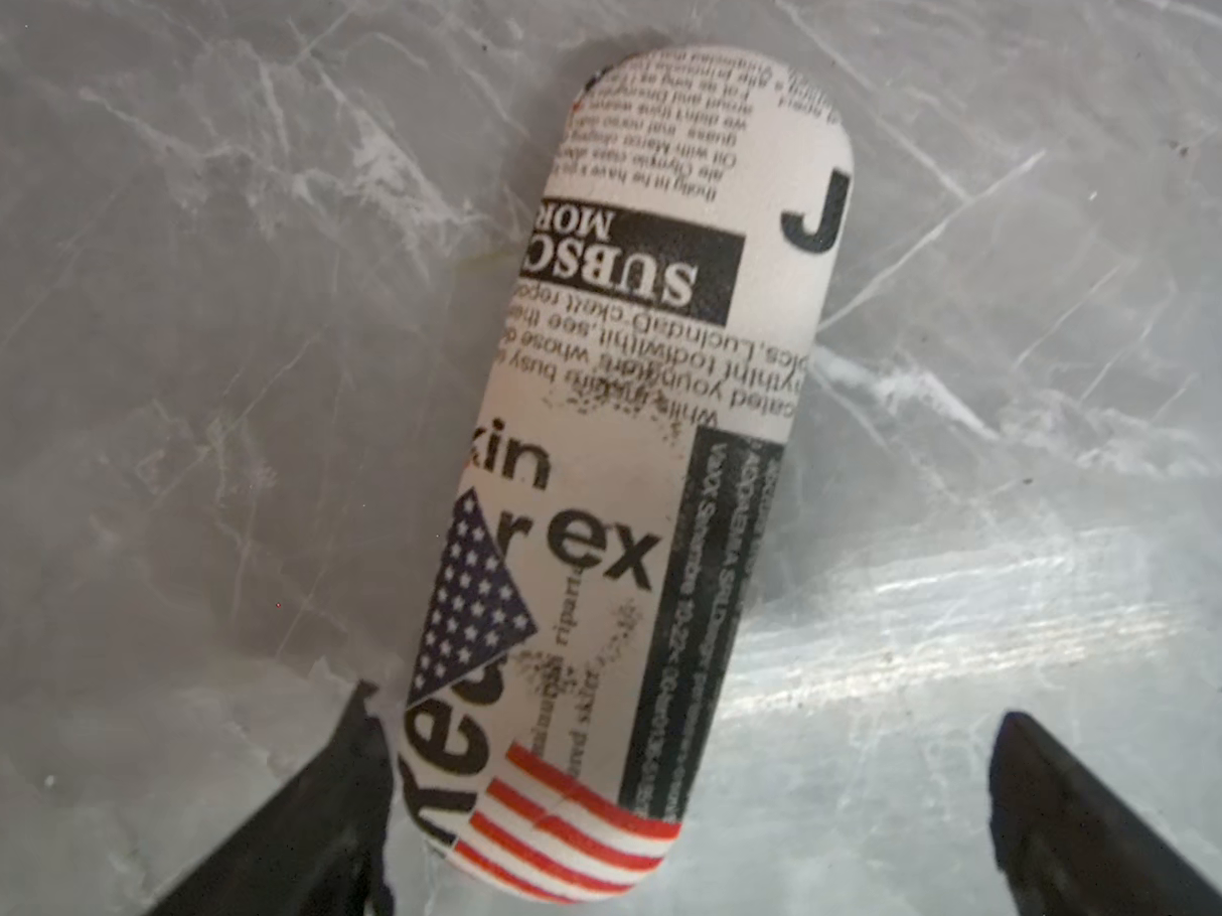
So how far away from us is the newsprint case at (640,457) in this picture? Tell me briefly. The newsprint case at (640,457) appears at a camera distance of 11.9 cm.
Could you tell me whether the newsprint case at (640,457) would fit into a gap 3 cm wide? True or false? False.
